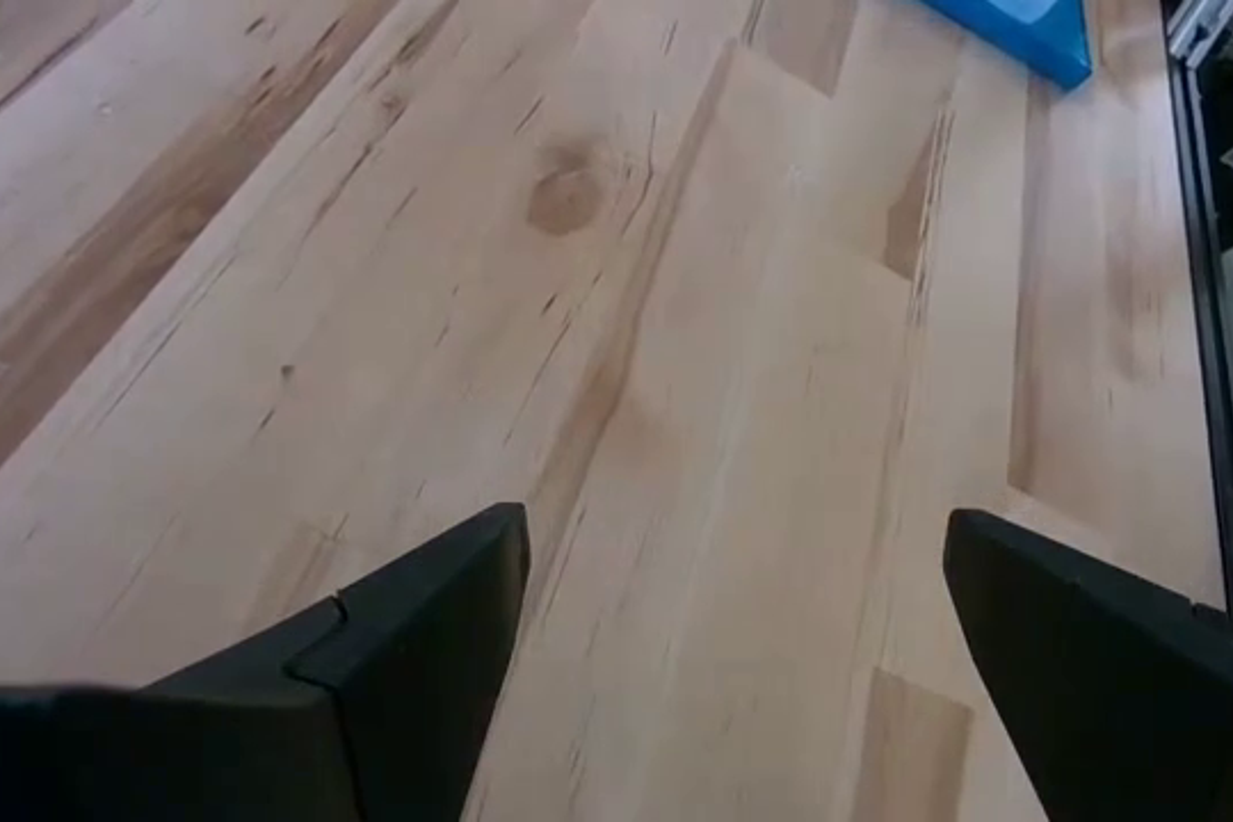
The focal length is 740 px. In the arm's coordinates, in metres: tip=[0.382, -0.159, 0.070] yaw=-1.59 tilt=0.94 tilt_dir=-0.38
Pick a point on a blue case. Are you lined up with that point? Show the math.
Blue case: pixel (1056, 55)
Spot straight below the gripper: (607, 634)
Offset right in the picture ~ 0.188 m
Offset up in the picture ~ 0.267 m
Picture right, in the arm's axes = (cos(yaw), sin(yaw)) = (cos(-1.59), sin(-1.59)) = (-0.019, -1.000)
Picture up, in the arm's axes = (-sin(yaw), cos(yaw)) = (1.000, -0.019)
Move = offset right * picture right + offset up * picture up = 0.188 * (-0.019, -1.000) + 0.267 * (1.000, -0.019) = (0.263, -0.193) m
Target = tip + move = (0.382, -0.159) + (0.263, -0.193) = (0.645, -0.352) m
Length of the move = sqrt(0.263**2 + (-0.193)**2) = 0.326 m
Lined up (within 0.02 m)? 0.326 >= 0.02, so no
